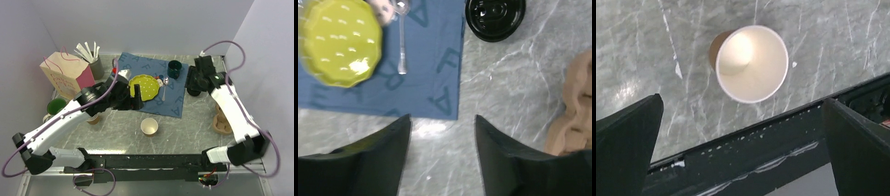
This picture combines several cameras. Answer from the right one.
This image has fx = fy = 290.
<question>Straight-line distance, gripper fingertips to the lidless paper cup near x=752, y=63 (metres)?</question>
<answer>Close to 0.259 m.</answer>
